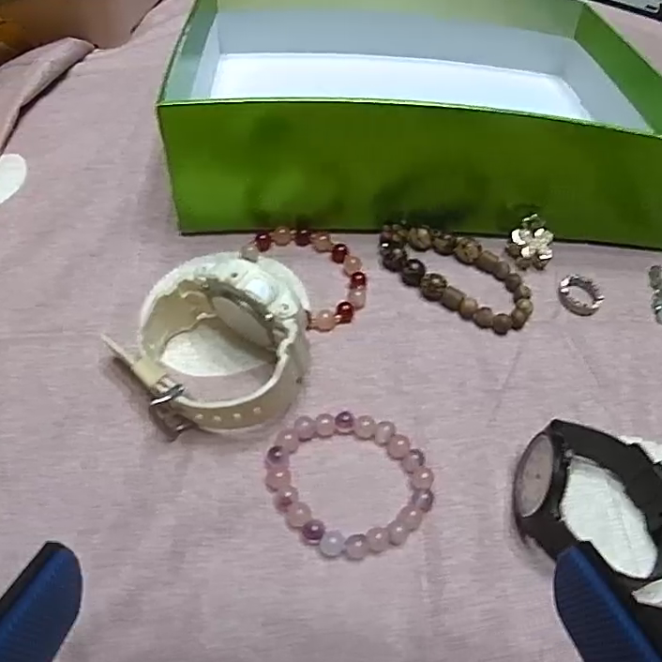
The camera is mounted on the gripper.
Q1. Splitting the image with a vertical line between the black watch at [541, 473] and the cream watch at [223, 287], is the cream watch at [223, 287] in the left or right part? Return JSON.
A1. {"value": "left"}

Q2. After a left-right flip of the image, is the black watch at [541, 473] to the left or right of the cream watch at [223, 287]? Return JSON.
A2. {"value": "left"}

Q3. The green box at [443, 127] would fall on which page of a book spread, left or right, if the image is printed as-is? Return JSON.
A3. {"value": "right"}

